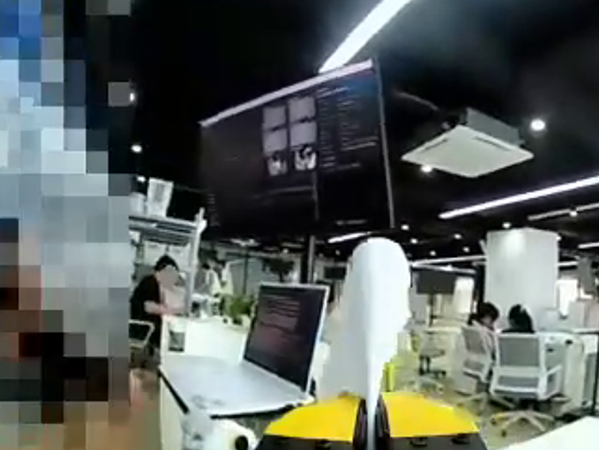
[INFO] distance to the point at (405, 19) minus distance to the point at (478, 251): -2.88 m
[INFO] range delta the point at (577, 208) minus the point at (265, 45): 1.74 m
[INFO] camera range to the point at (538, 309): 4.63 m
